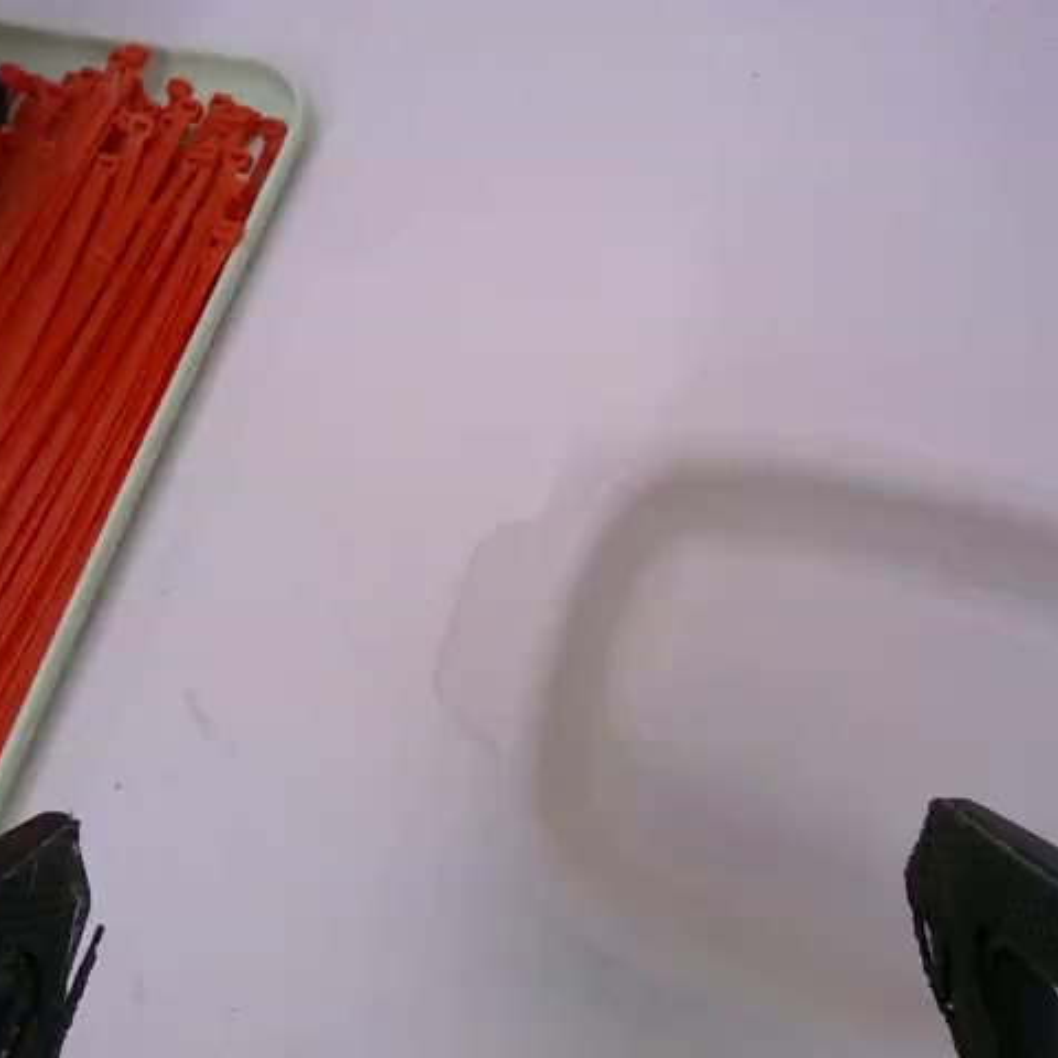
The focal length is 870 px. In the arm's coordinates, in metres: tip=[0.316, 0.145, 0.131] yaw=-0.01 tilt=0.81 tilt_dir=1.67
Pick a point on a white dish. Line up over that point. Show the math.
White dish: at (792, 651)
Spot straight below the gripper: (570, 856)
Offset right in the picture: about 0.066 m
Offset up in the picture: about 0.058 m
Picture right, in the arm's axes = (cos(yaw), sin(yaw)) = (cos(-0.01), sin(-0.01)) = (1.000, -0.010)
Picture up, in the arm's axes = (-sin(yaw), cos(yaw)) = (0.010, 1.000)
Move = offset right * picture right + offset up * picture up = 0.066 * (1.000, -0.010) + 0.058 * (0.010, 1.000) = (0.067, 0.057) m
Goal = tip + move = (0.316, 0.145) + (0.067, 0.057) = (0.383, 0.202) m
Distance to move = sqrt(0.067^2 + 0.057^2) = 0.088 m
Lined up before the move (within 0.02 m)? 0.088 >= 0.02, so no
